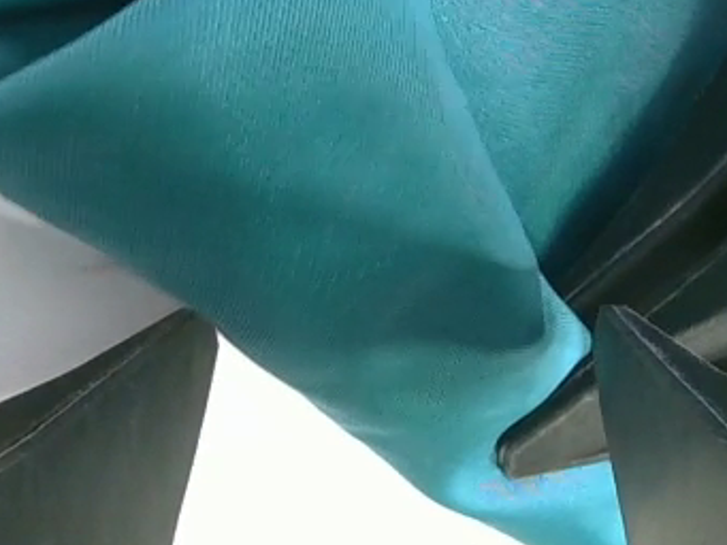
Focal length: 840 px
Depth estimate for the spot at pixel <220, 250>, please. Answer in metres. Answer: 0.132 metres
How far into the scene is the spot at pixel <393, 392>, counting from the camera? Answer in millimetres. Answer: 164 millimetres
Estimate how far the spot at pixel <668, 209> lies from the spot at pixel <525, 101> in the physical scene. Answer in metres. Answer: 0.040 metres
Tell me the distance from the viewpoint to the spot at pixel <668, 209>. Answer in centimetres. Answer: 17.4 centimetres
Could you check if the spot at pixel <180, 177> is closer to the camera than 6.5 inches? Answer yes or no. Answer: yes
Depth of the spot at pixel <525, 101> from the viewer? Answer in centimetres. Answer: 16.3 centimetres
